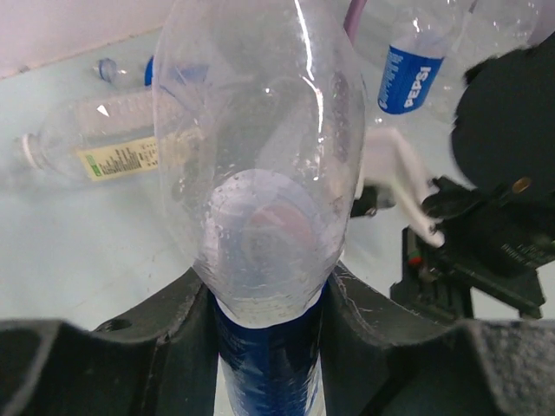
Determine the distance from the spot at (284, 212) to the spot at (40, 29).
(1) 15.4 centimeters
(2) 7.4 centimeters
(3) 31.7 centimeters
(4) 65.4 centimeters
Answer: 4
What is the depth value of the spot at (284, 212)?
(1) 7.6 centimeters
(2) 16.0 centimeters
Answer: 1
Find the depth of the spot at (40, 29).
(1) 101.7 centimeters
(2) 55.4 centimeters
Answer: 2
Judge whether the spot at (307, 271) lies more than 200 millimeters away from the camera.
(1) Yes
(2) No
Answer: 2
